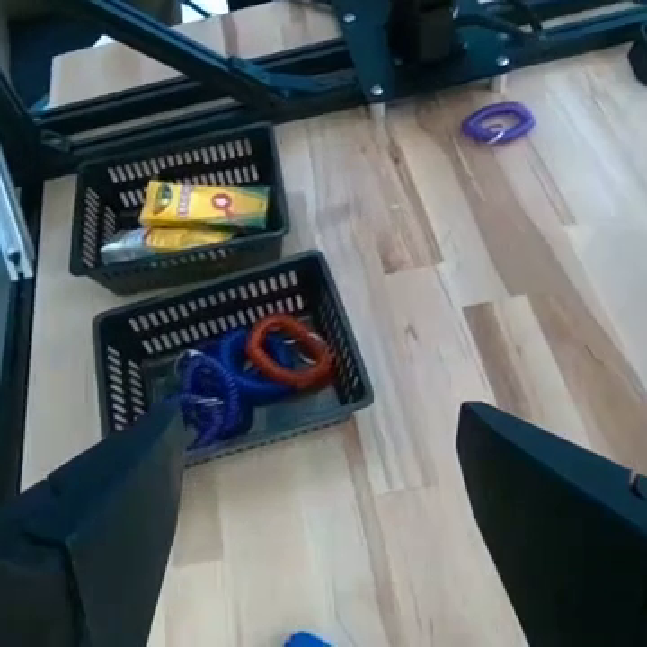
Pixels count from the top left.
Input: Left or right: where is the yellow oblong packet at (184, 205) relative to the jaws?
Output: left
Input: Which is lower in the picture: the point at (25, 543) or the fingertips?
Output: the point at (25, 543)
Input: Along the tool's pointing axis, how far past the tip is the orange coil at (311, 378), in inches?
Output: 9.7 inches
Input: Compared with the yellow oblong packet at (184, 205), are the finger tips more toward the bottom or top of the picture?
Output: bottom
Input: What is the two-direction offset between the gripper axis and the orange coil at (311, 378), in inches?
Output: 0.4 inches to the right / 4.3 inches down
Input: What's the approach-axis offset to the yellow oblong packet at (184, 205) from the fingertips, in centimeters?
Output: 35.3 centimeters
